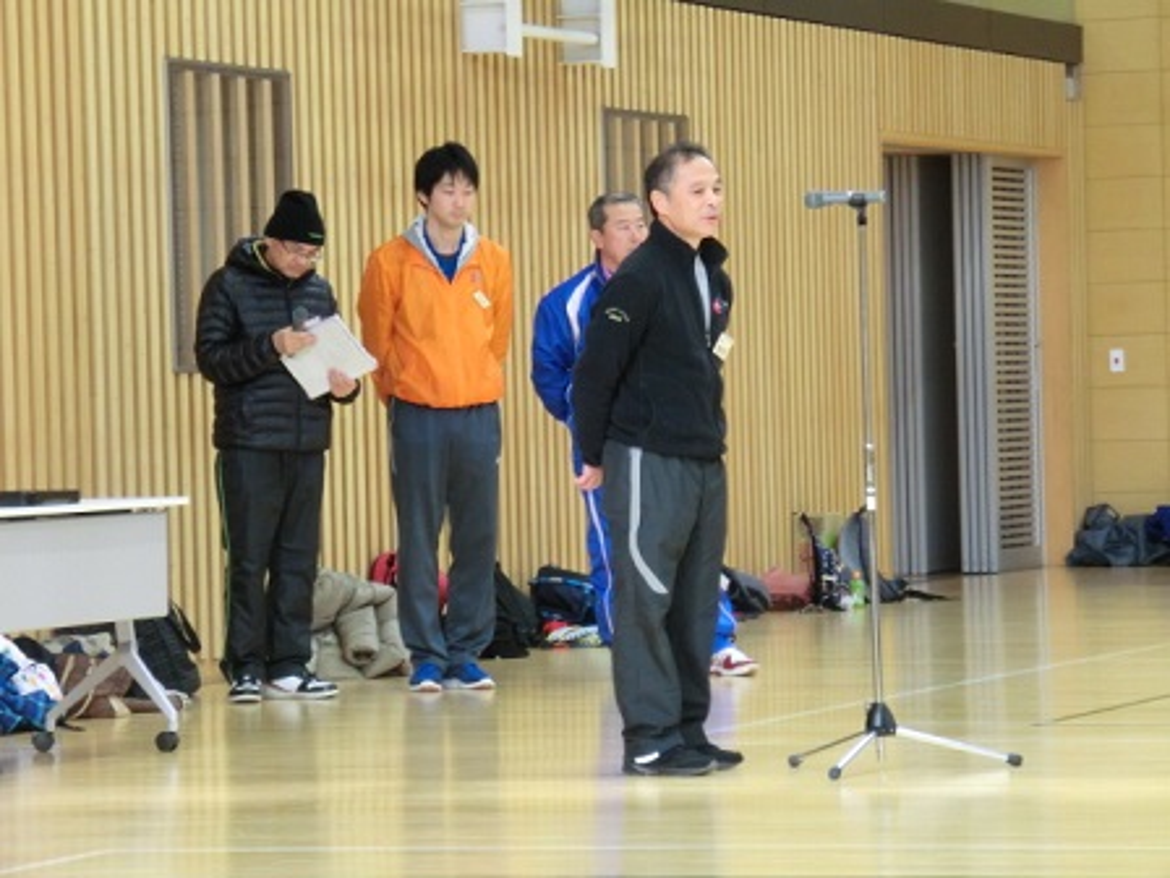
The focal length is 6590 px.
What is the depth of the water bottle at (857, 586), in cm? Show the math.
Edge pixels: (857, 570), (859, 606)
Actual size ≈ 16.9 cm
Size in the image = sqrt((859 - 857)^2 + (606 - 570)^2) = 36 px
Depth = focal length * actual size / size in the image = 6590 * 16.9 / 36 = 3093.6 cm
